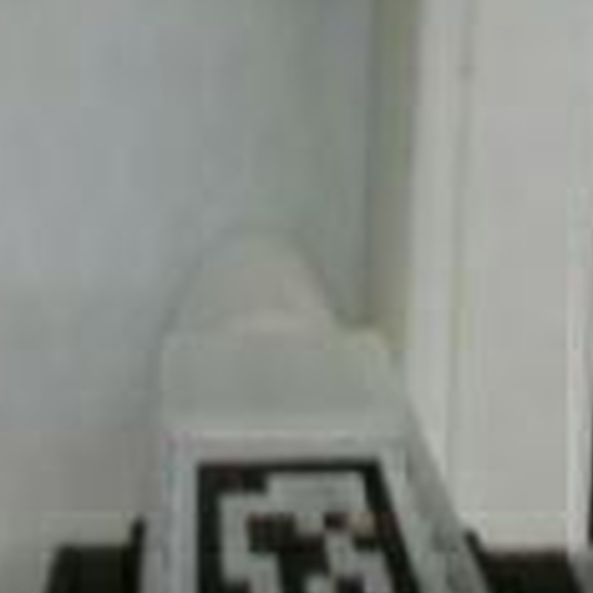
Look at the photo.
In the real scene, the spot at (129, 321) and the spot at (549, 499) are separated by 2.7 inches, point to point.
In the real scene, the spot at (433, 32) and the spot at (174, 321) are separated by 2.1 inches, point to point.
In the real scene, the spot at (32, 134) and the spot at (418, 286) are separated by 2.5 inches, point to point.
Along the camera's viewing axis, the spot at (418, 286) is 4.4 inches out.
When the spot at (433, 32) and the spot at (174, 321) are compared by distance to the camera, the closer is the spot at (433, 32).
Along the camera's viewing axis, the spot at (58, 448) is 5.4 inches out.
